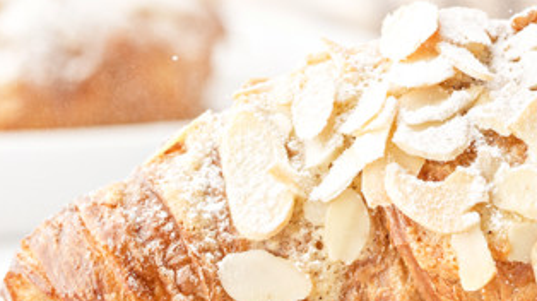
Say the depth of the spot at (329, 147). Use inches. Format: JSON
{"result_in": 16.6}
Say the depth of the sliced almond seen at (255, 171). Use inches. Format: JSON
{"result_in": 16.7}
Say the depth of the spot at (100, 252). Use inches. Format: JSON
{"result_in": 16.5}
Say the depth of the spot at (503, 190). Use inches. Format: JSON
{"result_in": 16.1}
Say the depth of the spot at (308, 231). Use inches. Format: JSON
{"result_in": 16.5}
